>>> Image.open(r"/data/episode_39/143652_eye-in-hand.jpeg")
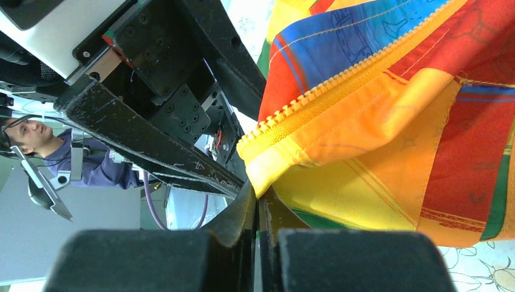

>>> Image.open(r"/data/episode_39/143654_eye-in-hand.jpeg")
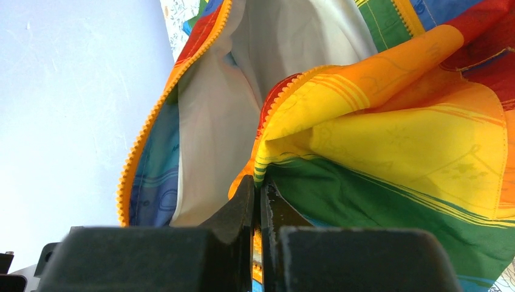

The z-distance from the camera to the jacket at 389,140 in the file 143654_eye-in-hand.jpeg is 14 cm.
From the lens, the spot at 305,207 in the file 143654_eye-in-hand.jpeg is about 15 cm away.
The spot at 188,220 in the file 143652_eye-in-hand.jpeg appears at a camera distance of 69 cm.
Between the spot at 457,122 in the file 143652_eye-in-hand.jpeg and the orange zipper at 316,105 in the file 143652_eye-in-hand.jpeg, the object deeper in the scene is the spot at 457,122 in the file 143652_eye-in-hand.jpeg.
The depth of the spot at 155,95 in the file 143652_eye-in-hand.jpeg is 17 cm.
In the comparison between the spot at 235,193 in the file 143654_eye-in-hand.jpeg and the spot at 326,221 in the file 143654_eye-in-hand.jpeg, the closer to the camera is the spot at 235,193 in the file 143654_eye-in-hand.jpeg.
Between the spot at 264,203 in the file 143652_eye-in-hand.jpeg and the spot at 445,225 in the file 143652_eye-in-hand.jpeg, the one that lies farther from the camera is the spot at 445,225 in the file 143652_eye-in-hand.jpeg.
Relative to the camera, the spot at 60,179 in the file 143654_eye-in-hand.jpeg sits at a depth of 60 cm.
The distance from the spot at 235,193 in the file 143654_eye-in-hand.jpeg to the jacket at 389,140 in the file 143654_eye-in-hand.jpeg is 9 cm.
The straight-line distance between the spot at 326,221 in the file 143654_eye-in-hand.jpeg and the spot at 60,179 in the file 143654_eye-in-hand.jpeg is 67 cm.
